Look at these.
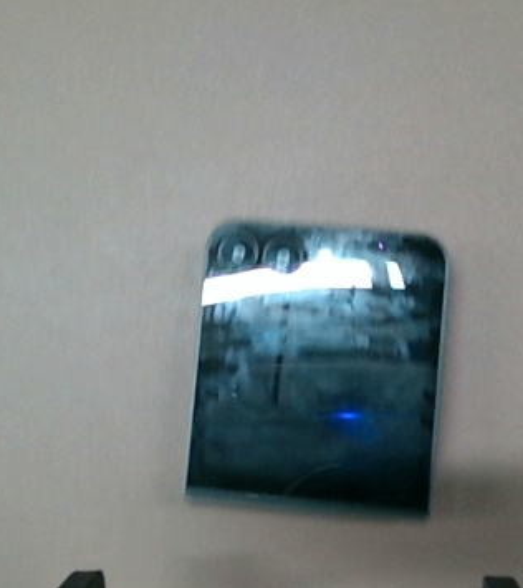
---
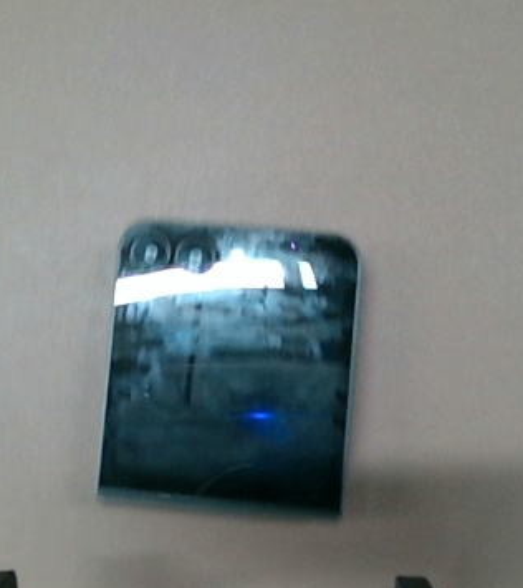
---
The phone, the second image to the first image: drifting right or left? Right
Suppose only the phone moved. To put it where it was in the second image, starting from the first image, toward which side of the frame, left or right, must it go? Left
